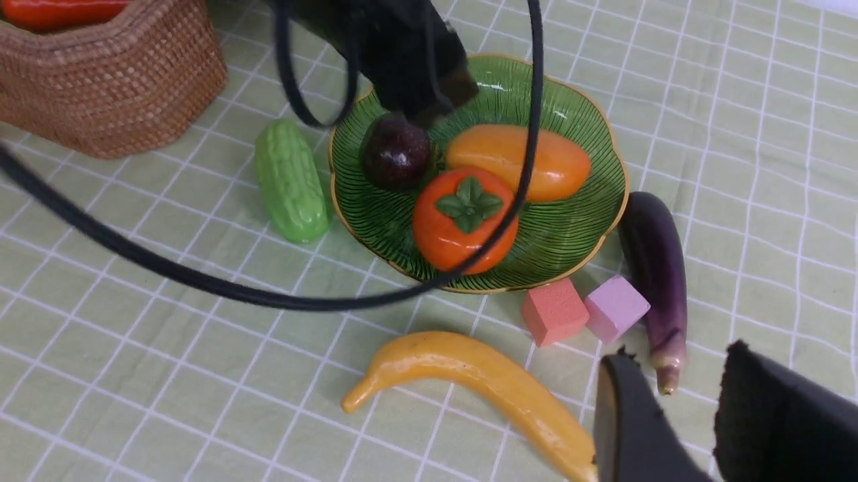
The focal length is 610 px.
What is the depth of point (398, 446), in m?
0.429
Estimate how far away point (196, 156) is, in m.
0.547
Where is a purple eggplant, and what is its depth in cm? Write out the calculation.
Position in the image: (653, 268)
Endpoints: (639, 191), (678, 376)
Apparent span = sqrt((678 - 639)^2 + (376 - 191)^2) = 189 px
Physical span: about 15.5 cm
Depth = focal length * physical span / apparent span = 610 * 15.5 / 189 = 50.0 cm
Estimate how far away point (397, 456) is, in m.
0.425
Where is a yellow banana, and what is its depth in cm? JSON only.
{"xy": [482, 381], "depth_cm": 42.7}
